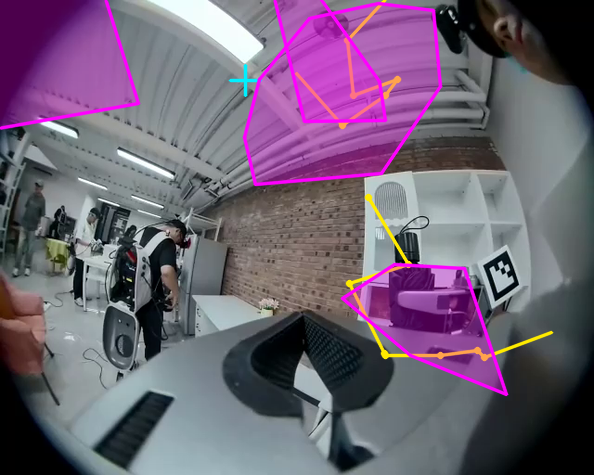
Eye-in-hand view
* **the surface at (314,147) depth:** 1.36 meters
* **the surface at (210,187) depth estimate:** 2.40 meters
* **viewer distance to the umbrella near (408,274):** 0.18 meters
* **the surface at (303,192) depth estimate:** 1.50 meters
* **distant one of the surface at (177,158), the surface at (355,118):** the surface at (177,158)
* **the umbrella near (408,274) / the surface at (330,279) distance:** 0.97 meters
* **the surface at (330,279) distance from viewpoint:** 1.10 meters
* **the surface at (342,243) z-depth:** 1.12 meters
